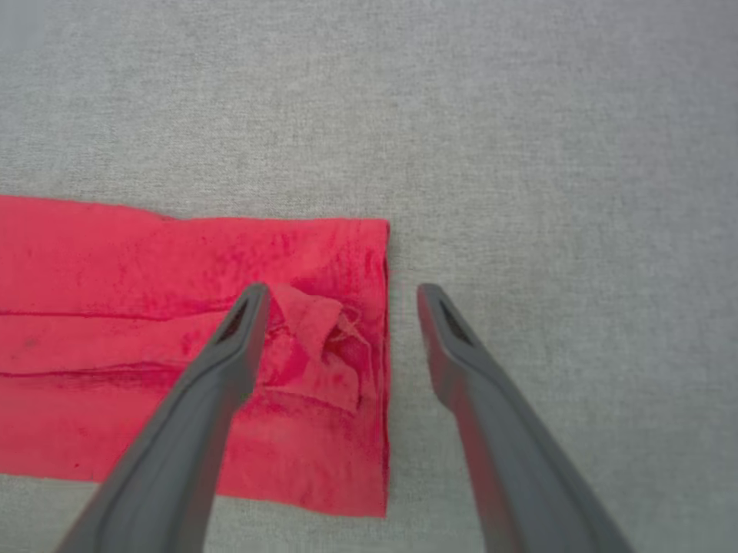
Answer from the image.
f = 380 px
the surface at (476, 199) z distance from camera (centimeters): 17.5
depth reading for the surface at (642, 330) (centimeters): 16.3
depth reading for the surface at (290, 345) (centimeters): 15.5
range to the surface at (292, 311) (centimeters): 15.1
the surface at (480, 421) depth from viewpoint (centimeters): 7.1
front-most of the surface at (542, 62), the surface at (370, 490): surface at (370, 490)
